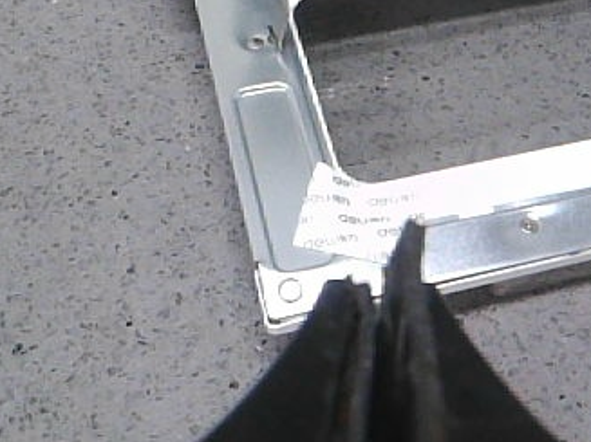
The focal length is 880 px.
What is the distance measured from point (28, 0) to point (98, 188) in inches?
4.28

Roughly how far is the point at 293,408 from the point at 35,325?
0.735 ft

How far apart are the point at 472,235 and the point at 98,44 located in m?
0.184

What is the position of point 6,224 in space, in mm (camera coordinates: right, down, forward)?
(-98, 1, 318)

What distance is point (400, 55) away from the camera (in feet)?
1.167

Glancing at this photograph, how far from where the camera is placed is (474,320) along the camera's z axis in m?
0.287

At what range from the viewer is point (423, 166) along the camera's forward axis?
0.323 meters

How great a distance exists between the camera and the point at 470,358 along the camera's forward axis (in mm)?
98

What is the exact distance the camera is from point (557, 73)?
34.6 centimetres

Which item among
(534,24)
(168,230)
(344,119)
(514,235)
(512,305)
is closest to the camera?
(514,235)

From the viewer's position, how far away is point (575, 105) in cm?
33.6

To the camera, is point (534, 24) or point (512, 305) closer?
point (512, 305)

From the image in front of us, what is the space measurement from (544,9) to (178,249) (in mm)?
187

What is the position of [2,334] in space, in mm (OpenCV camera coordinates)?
(-90, 35, 294)

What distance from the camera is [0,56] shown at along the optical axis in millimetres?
364

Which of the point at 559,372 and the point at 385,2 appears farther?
the point at 385,2

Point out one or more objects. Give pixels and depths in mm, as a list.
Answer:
- open door (568, 211): 267 mm

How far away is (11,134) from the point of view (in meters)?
0.341
